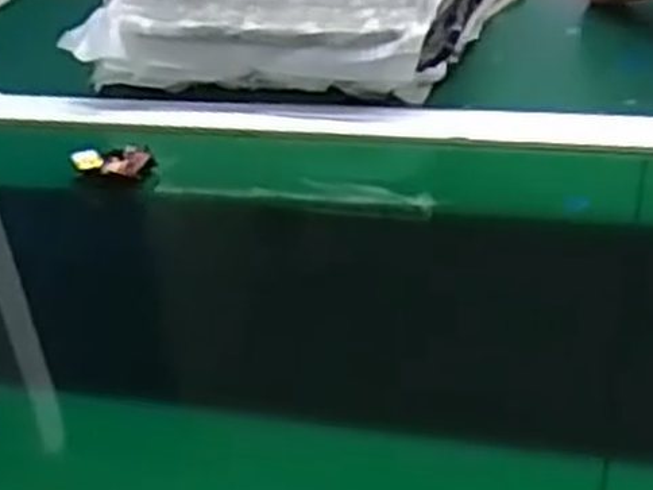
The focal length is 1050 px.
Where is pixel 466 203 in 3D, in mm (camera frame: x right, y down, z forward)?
(111, -33, 830)

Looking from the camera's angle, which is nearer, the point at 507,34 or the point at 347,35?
the point at 347,35

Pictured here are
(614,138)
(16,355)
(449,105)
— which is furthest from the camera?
(16,355)

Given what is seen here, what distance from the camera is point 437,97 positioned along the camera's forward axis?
2.665 ft

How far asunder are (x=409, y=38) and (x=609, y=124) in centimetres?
15.3

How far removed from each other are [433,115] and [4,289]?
0.446 meters

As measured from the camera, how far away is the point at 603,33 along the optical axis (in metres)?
0.926

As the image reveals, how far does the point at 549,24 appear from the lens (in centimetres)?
92.0

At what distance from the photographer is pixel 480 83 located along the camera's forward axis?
2.717ft

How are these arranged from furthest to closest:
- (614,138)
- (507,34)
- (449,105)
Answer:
(507,34) > (449,105) > (614,138)

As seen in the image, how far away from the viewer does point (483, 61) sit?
2.803 feet

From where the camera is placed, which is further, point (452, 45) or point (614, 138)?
point (452, 45)

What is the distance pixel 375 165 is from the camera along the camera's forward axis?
83.0cm

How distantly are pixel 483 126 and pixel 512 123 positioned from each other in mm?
21

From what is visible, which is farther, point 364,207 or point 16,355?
point 16,355

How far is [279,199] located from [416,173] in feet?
0.356

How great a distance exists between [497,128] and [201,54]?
9.23 inches

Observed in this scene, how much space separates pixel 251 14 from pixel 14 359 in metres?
0.428

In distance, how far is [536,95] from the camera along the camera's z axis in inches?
31.99

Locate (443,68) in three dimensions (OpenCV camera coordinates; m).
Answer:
(0.089, -0.135, 0.802)

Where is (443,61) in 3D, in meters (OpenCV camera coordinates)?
(0.089, -0.139, 0.798)

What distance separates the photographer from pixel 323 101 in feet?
2.655

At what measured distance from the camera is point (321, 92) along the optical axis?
0.802 meters
